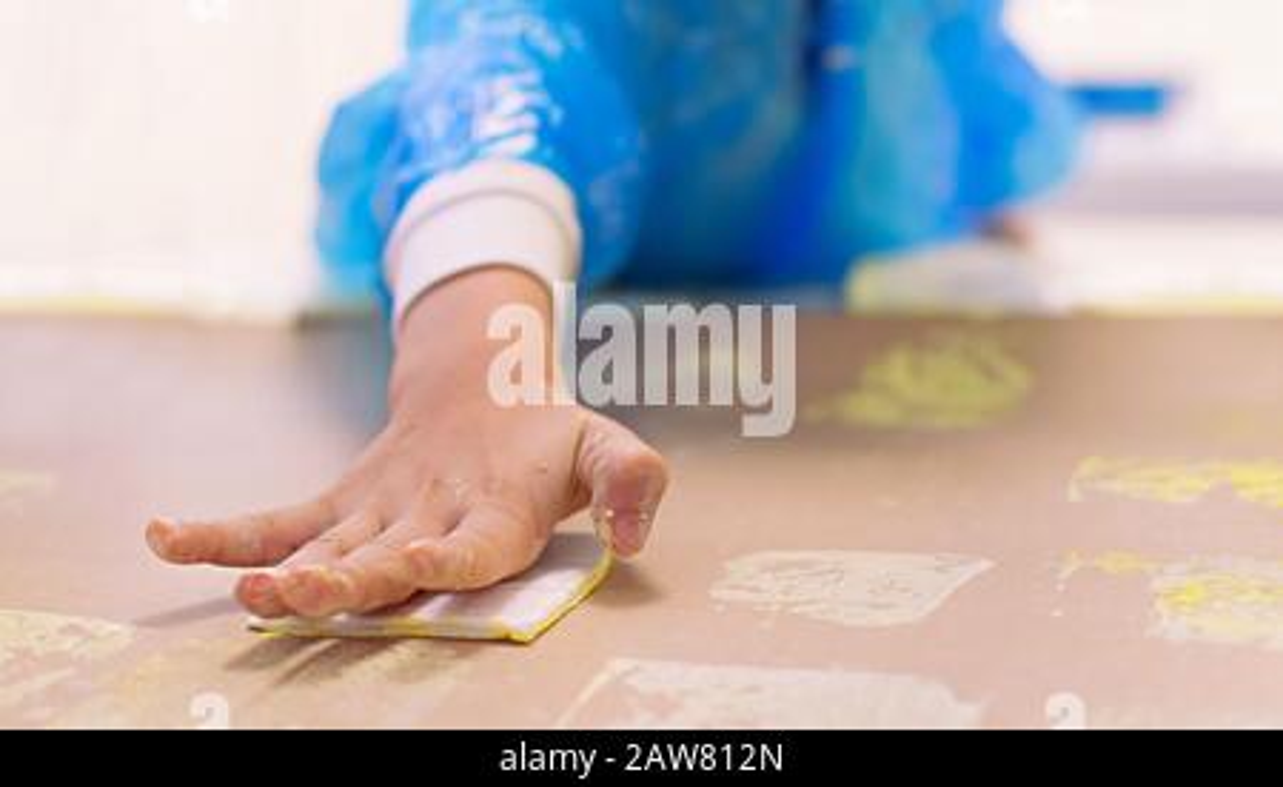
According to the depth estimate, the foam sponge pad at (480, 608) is 73.6 centimeters from the camera.
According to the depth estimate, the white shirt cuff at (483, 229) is 87.8 centimeters from the camera.
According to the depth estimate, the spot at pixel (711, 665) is 70.5 centimeters from the camera.
